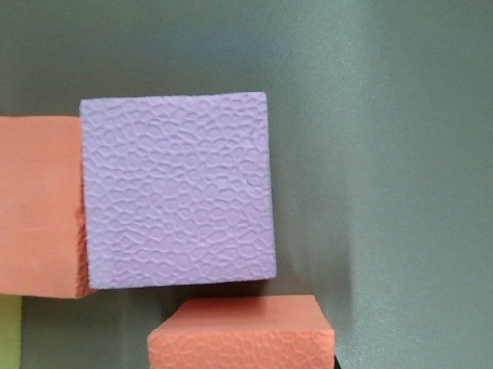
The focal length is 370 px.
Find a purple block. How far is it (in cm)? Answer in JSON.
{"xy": [178, 199], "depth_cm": 11.6}
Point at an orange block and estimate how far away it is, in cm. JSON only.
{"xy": [243, 366], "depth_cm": 11.2}
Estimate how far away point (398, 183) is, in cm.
17.8
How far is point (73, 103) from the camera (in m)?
0.179
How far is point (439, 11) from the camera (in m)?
0.178
